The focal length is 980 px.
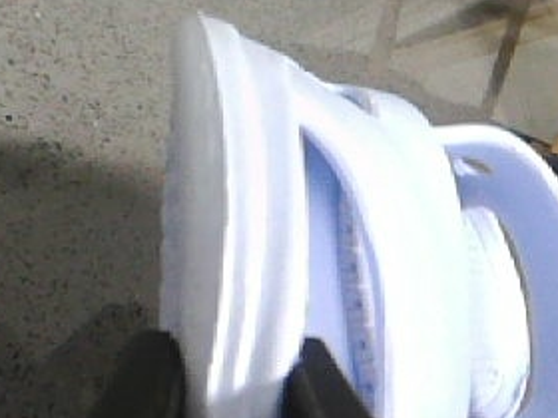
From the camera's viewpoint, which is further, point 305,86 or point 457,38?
point 457,38

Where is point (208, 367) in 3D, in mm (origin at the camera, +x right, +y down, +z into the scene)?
(-9, 19, 122)

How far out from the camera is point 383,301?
16.6cm

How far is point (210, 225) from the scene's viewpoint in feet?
0.428

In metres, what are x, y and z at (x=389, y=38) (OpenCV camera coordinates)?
(0.084, -0.129, 0.741)

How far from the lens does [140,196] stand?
0.400 meters

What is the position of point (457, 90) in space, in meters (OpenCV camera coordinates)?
(0.152, -0.101, 0.840)

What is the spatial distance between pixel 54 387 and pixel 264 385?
216 millimetres

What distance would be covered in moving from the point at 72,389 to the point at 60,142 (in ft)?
0.309

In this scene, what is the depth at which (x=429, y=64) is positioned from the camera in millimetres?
804

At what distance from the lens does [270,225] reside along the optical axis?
132 mm

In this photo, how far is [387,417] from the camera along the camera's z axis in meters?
0.165

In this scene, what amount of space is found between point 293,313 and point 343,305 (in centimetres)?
4.3

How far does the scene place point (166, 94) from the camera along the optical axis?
44.4 cm

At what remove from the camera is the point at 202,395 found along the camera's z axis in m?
0.121

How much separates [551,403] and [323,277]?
0.372 feet

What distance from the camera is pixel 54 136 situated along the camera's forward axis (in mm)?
368

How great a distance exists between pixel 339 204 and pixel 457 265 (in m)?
0.025

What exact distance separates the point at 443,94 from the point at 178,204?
68.1 centimetres

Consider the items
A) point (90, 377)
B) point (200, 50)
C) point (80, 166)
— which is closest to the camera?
point (200, 50)

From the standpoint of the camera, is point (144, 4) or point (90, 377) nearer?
point (90, 377)

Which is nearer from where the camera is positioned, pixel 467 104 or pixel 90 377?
pixel 90 377

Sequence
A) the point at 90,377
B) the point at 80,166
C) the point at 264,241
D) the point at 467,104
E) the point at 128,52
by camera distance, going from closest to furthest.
the point at 264,241 → the point at 90,377 → the point at 80,166 → the point at 128,52 → the point at 467,104
